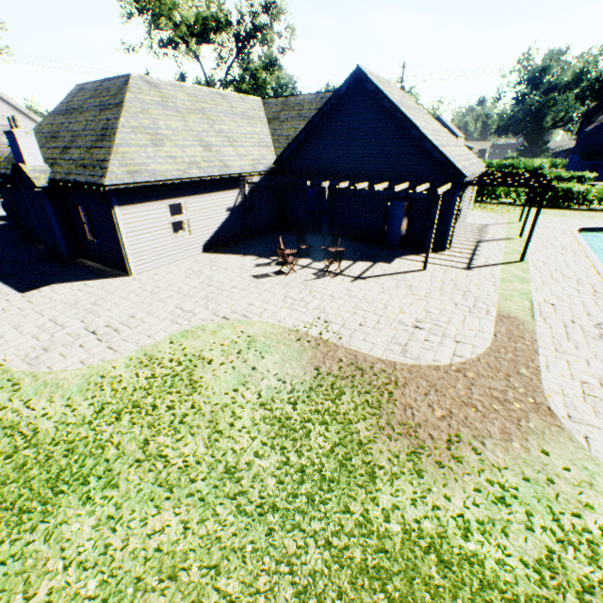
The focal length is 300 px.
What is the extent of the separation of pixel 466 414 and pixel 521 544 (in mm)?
2157

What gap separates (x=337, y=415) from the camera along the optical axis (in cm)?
574

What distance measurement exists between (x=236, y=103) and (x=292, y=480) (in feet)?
72.2

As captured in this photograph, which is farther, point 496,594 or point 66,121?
point 66,121

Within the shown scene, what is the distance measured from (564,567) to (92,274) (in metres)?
15.1

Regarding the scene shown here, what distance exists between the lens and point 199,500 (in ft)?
14.3

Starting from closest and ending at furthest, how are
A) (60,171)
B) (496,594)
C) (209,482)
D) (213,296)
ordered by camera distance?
1. (496,594)
2. (209,482)
3. (213,296)
4. (60,171)

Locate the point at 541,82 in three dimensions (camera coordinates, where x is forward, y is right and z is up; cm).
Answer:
(7725, 6144, 5613)

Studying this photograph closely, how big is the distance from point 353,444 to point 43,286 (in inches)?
488

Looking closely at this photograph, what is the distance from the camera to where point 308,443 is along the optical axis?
16.9 ft

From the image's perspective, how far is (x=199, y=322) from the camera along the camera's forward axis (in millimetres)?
8828

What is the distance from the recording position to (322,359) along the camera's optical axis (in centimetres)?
729

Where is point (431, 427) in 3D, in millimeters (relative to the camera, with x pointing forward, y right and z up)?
(5504, 2365, -2296)

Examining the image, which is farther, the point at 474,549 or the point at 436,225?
the point at 436,225

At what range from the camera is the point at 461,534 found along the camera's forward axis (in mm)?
3930

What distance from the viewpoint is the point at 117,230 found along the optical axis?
1120 centimetres

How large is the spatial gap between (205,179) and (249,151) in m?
4.89

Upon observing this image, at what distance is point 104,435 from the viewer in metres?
5.36

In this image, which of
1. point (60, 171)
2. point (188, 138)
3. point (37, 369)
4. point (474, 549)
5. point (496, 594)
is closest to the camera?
point (496, 594)

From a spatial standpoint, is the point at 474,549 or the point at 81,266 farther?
the point at 81,266

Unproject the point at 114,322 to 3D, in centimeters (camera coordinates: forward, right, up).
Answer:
(884, -548, -62)

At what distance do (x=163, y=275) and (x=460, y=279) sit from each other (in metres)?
11.7

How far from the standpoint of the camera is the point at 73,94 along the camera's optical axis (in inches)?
663
